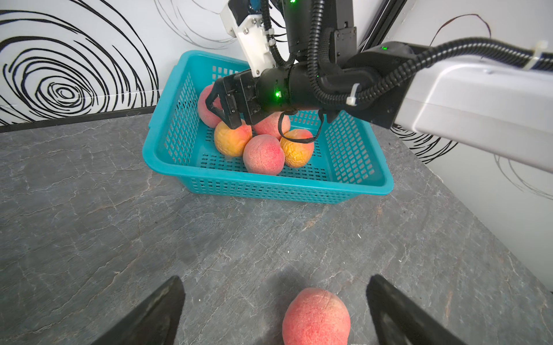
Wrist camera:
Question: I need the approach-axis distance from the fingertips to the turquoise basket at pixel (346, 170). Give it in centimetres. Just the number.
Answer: 28.2

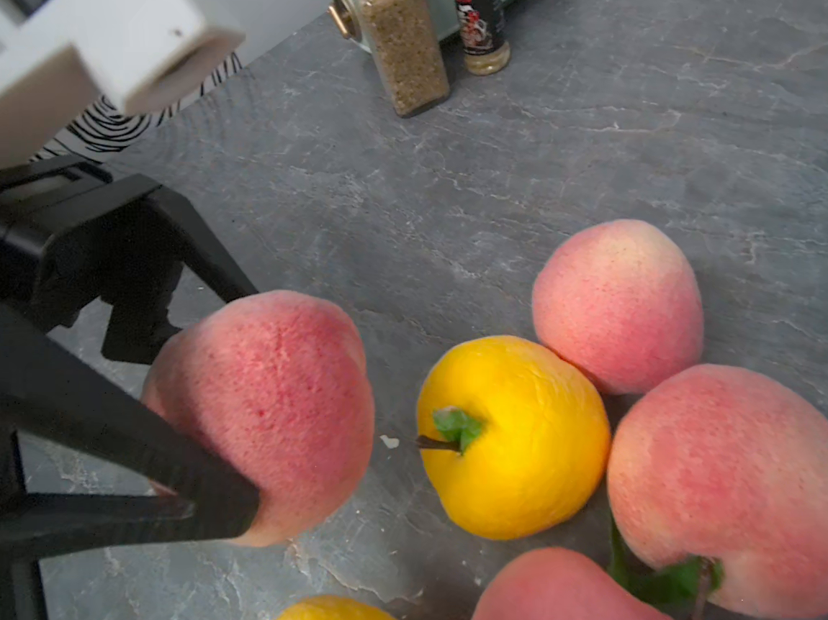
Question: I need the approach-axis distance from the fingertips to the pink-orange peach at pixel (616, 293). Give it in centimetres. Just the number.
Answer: 11.7

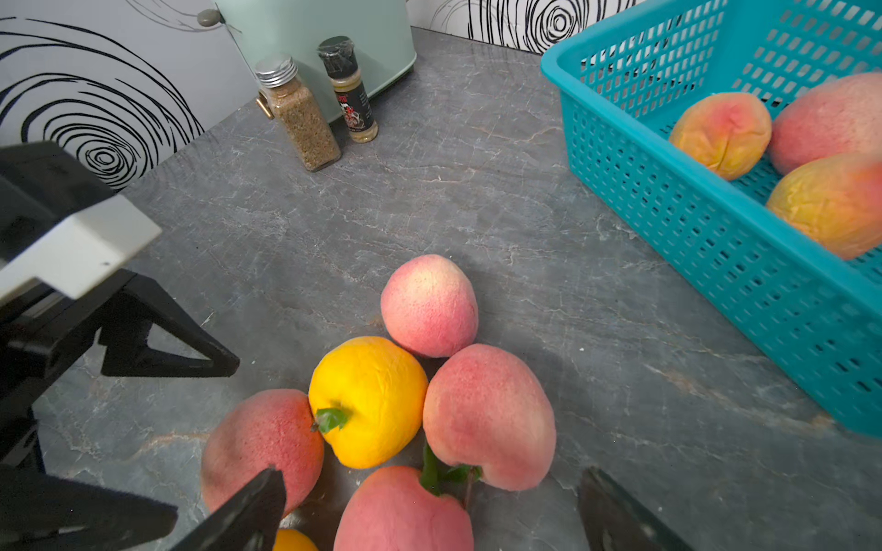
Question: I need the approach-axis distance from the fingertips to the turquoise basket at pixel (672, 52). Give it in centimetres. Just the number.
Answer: 30.9

